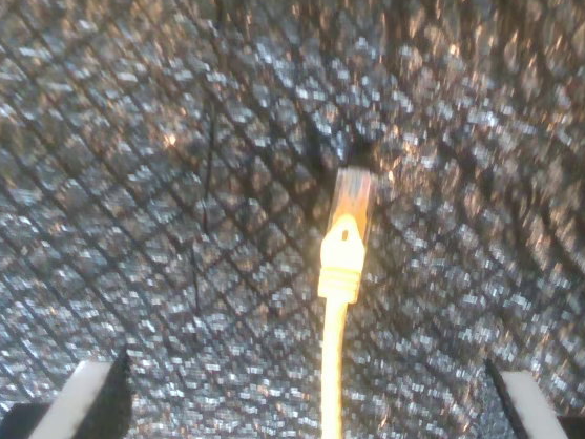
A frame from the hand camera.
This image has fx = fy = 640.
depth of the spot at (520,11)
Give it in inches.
approximately 7.0 inches
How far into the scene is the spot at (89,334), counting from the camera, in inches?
approximately 7.5 inches
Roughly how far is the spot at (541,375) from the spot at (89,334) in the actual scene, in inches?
approximately 5.4 inches
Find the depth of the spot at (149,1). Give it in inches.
approximately 6.8 inches
